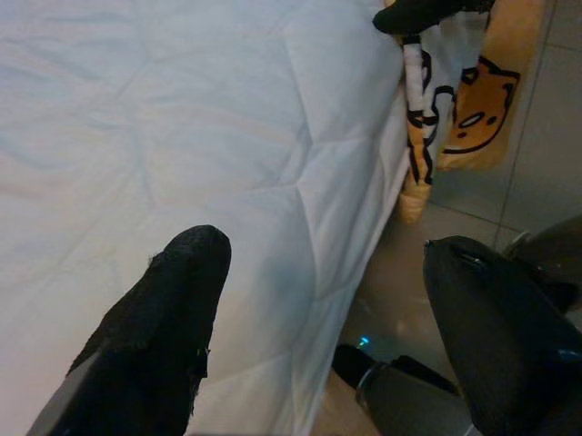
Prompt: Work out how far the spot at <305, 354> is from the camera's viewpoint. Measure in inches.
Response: 10.3 in

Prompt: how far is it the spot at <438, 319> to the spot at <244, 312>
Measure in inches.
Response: 5.9 in

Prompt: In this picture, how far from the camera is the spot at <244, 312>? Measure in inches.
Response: 8.9 in

